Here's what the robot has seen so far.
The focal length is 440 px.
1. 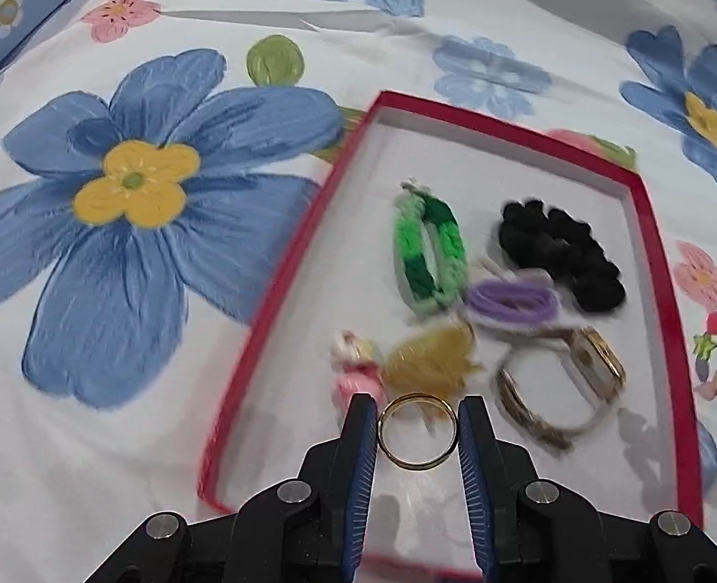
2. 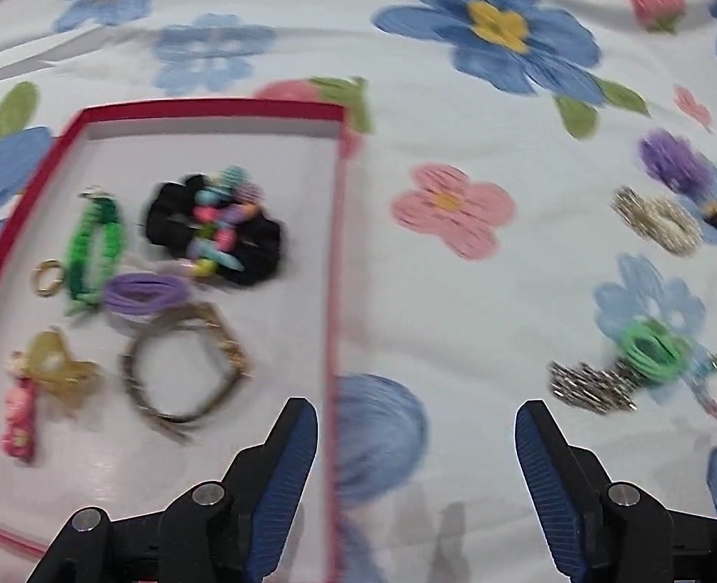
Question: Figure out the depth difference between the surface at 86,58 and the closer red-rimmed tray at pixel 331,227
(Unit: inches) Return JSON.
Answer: {"answer_in": 2.2}

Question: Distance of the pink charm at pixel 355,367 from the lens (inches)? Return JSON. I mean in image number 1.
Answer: {"answer_in": 7.8}

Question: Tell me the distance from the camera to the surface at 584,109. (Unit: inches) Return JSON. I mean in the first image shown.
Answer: {"answer_in": 13.9}

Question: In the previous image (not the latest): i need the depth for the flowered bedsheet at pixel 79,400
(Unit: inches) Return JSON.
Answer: {"answer_in": 6.6}

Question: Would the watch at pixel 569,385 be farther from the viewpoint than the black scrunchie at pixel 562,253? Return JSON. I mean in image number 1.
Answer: {"answer": false}

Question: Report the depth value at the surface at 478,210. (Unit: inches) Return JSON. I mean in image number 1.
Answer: {"answer_in": 10.8}

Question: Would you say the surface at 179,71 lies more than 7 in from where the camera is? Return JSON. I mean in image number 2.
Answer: {"answer": true}

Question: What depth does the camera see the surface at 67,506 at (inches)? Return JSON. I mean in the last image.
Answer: {"answer_in": 6.1}

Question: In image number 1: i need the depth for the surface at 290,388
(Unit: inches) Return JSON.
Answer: {"answer_in": 7.5}

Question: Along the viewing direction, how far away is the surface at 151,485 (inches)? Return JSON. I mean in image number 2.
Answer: {"answer_in": 6.6}

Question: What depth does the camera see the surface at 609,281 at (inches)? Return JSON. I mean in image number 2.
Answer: {"answer_in": 10.1}

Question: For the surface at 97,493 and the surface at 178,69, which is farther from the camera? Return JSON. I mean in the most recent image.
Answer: {"answer": "surface at 178,69"}

